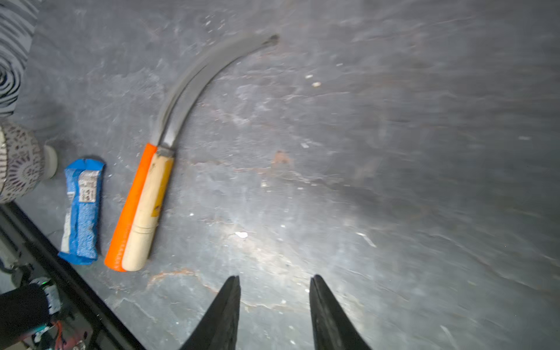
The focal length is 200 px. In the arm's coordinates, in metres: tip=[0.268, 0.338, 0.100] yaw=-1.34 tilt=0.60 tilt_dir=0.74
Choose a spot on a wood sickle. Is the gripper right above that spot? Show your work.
Wood sickle: pixel (148, 211)
Spot straight below the gripper: (307, 239)
Error right in the picture ≈ -0.170 m
Error up in the picture ≈ 0.018 m
Picture right, in the arm's axes = (cos(yaw), sin(yaw)) = (cos(-1.34), sin(-1.34)) = (0.229, -0.973)
Picture up, in the arm's axes = (-sin(yaw), cos(yaw)) = (0.973, 0.229)
Move = error right · picture right + error up · picture up = -0.170 · (0.229, -0.973) + 0.018 · (0.973, 0.229) = (-0.021, 0.170) m
New position = tip + move = (0.268, 0.338) + (-0.021, 0.170) = (0.247, 0.508) m
Distance to move = √((-0.021)² + 0.170²) = 0.171 m
Lined up (within 0.02 m)? 0.171 ≥ 0.02, so no
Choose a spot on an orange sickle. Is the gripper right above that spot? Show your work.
Orange sickle: pixel (127, 217)
Spot straight below the gripper: (307, 239)
Error right in the picture ≈ -0.204 m
Error up in the picture ≈ 0.010 m
Picture right, in the arm's axes = (cos(yaw), sin(yaw)) = (cos(-1.34), sin(-1.34)) = (0.229, -0.973)
Picture up, in the arm's axes = (-sin(yaw), cos(yaw)) = (0.973, 0.229)
Move = error right · picture right + error up · picture up = -0.204 · (0.229, -0.973) + 0.010 · (0.973, 0.229) = (-0.037, 0.201) m
New position = tip + move = (0.268, 0.338) + (-0.037, 0.201) = (0.231, 0.539) m
Distance to move = √((-0.037)² + 0.201²) = 0.204 m
Lined up (within 0.02 m)? 0.204 ≥ 0.02, so no
